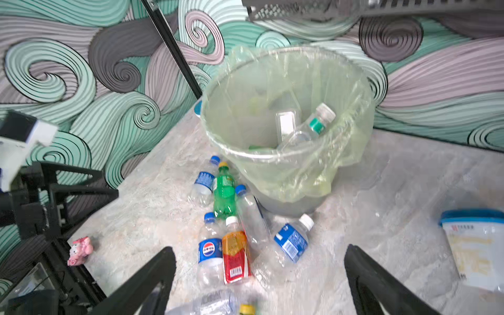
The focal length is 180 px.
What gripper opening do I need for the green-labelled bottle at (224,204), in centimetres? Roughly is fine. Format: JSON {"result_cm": 6}
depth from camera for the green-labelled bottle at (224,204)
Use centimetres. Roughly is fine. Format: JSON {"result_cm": 46}
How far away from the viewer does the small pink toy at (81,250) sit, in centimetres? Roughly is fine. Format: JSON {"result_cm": 49}
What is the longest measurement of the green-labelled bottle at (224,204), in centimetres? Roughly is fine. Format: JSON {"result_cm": 16}
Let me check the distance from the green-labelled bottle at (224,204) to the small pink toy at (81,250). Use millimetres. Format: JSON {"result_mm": 430}
